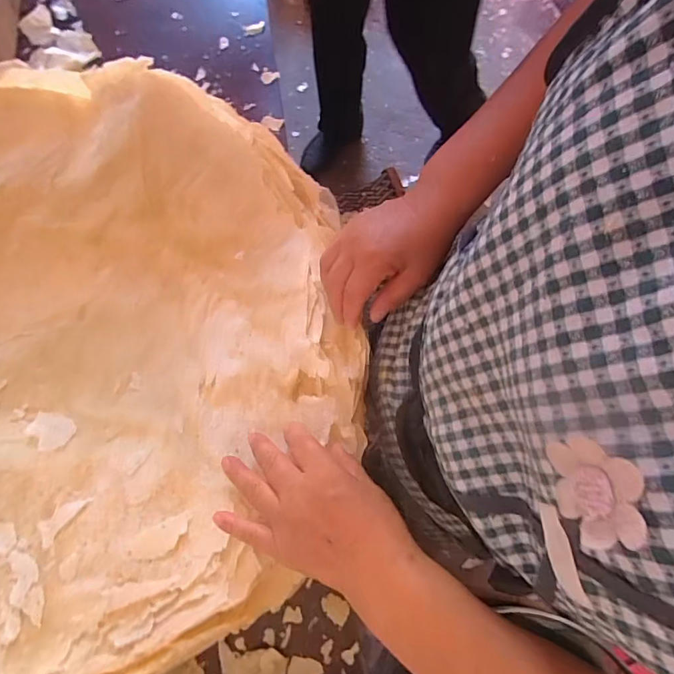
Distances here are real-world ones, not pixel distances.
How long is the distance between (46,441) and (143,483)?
0.367ft

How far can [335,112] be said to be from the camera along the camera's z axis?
4.758ft

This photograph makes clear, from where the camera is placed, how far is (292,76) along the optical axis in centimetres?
157.4

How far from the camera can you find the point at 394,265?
1.125ft

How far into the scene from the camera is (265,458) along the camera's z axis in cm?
34.2

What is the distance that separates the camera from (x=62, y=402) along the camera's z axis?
427 mm

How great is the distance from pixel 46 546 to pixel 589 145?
457mm

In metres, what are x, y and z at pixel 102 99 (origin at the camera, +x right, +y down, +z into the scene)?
(-0.235, -0.238, 0.435)

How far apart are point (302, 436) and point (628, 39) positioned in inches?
11.52

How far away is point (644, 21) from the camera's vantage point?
0.519 feet

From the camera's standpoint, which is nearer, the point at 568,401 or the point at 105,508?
the point at 568,401

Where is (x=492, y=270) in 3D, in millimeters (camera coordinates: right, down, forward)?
(77, -33, 221)

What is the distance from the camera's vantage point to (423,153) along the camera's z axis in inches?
58.22

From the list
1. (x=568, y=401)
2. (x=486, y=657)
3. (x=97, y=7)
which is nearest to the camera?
(x=568, y=401)

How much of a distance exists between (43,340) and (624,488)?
50.0cm

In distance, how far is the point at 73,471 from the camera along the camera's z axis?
0.390 metres

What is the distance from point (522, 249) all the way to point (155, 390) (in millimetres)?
349

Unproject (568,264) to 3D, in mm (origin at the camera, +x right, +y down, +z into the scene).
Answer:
(92, -29, 178)

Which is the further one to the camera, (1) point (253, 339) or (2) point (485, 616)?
(1) point (253, 339)

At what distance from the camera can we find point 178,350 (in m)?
0.434

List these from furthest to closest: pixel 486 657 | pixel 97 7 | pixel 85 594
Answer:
1. pixel 97 7
2. pixel 85 594
3. pixel 486 657

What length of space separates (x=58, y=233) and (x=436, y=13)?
112.4cm
